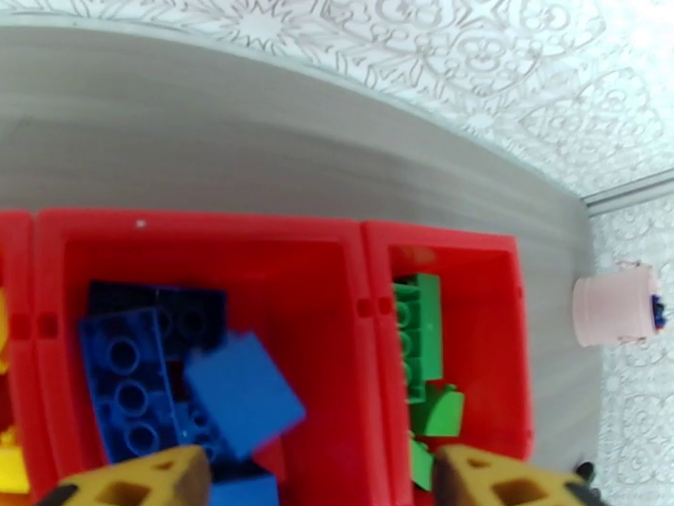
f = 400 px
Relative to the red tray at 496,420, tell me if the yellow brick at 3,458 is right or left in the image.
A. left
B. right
A
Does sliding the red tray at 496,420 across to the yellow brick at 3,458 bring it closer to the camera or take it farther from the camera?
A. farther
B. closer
B
